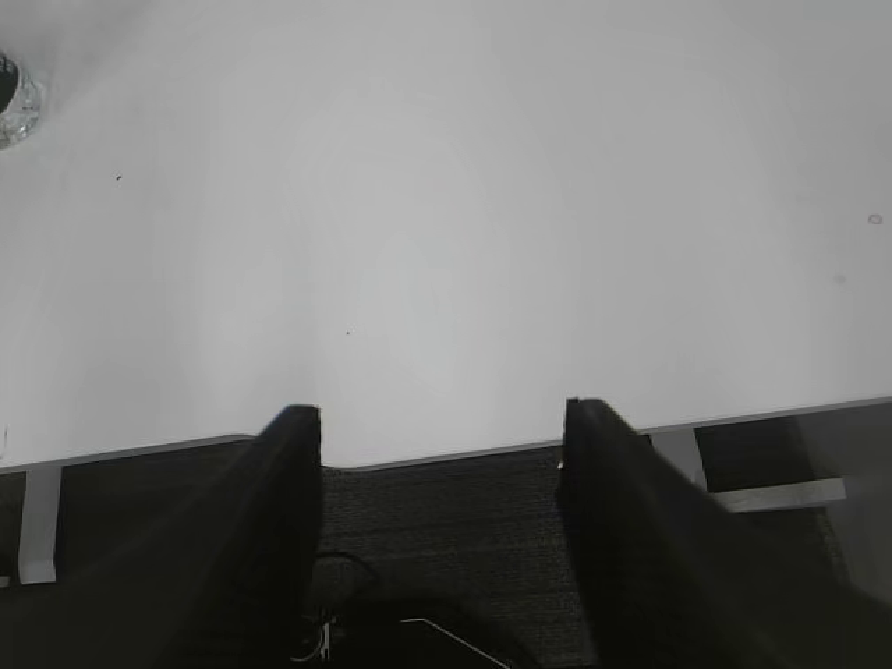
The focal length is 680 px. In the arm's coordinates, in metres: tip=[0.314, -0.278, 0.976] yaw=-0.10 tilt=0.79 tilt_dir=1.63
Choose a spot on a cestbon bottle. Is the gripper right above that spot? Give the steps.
Cestbon bottle: pixel (16, 98)
Where the gripper would land: (532, 545)
Gap right in the picture ≈ -0.268 m
Gap up in the picture ≈ 0.232 m
Picture right, in the arm's axes = (cos(yaw), sin(yaw)) = (cos(-0.10), sin(-0.10)) = (0.995, -0.100)
Picture up, in the arm's axes = (-sin(yaw), cos(yaw)) = (0.100, 0.995)
Move = gap right · picture right + gap up · picture up = -0.268 · (0.995, -0.100) + 0.232 · (0.100, 0.995) = (-0.243, 0.258) m
Target = tip + move = (0.314, -0.278) + (-0.243, 0.258) = (0.071, -0.020) m
Distance to move = √((-0.243)² + 0.258²) = 0.354 m
Lined up (within 0.02 m)? 0.354 ≥ 0.02, so no
